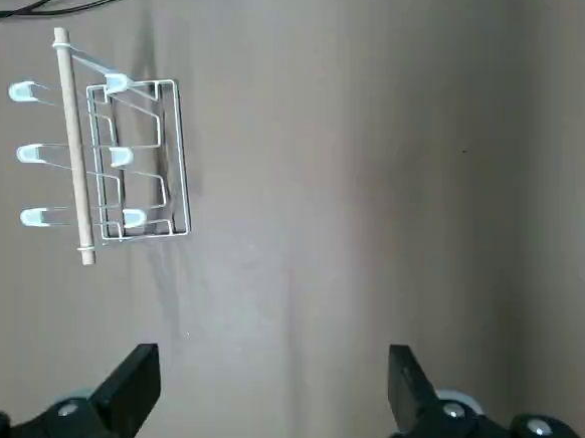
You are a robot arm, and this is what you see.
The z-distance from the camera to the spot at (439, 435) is 8.5 cm.
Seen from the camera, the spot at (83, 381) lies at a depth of 62.6 cm.
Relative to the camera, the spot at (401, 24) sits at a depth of 55.7 cm.
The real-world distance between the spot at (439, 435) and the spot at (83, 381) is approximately 69.0 cm.
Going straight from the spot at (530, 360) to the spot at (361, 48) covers 53.7 cm.
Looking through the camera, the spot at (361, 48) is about 56.2 cm away.
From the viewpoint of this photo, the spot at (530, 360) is 59.1 cm away.
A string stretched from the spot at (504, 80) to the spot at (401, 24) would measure 16.9 cm.
